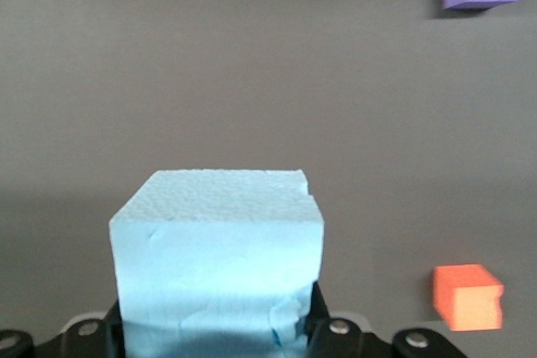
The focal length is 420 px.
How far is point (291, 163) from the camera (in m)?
0.581
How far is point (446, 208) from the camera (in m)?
0.585
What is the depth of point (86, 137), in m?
0.583
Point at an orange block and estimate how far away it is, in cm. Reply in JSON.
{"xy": [466, 292], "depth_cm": 54.1}
